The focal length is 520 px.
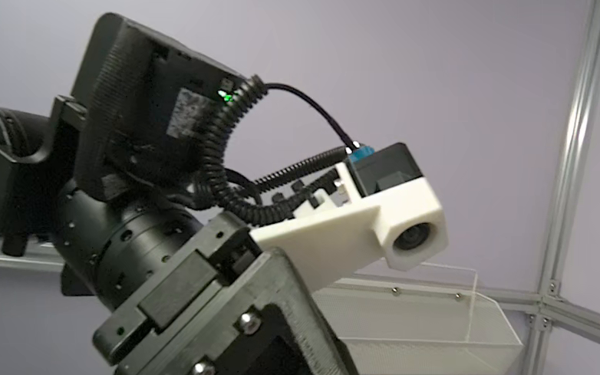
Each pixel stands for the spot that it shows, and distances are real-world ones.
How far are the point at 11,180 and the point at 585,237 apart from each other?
2.649 ft

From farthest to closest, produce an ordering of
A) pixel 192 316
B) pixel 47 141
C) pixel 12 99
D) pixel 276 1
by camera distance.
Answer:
1. pixel 276 1
2. pixel 12 99
3. pixel 47 141
4. pixel 192 316

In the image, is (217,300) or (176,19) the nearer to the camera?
(217,300)

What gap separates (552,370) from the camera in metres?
0.81

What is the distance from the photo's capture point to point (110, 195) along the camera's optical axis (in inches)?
10.22

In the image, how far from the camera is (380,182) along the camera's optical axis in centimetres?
23.3

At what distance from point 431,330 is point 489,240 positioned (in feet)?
0.58

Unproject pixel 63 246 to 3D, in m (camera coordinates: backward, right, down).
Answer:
(-0.266, -0.105, 0.028)

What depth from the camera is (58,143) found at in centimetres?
28.3

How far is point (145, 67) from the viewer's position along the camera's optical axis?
0.818 feet

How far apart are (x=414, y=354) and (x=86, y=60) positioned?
0.51 metres

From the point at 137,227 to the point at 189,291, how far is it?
67 mm

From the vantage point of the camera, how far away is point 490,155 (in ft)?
2.67

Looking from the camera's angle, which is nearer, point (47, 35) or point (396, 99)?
point (47, 35)

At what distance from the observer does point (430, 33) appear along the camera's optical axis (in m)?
0.78

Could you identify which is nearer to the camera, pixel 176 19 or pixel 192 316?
pixel 192 316

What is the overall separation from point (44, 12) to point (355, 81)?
0.36 m

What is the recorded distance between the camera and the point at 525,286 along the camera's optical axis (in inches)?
33.26

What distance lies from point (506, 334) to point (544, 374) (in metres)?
0.22

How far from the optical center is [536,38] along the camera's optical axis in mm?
824

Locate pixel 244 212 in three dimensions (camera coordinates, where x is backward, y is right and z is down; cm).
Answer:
(-25.4, -2.3, 1.2)

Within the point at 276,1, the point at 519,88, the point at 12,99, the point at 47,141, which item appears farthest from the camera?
the point at 519,88

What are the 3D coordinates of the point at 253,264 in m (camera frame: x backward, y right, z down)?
(-0.196, -0.015, 0.027)
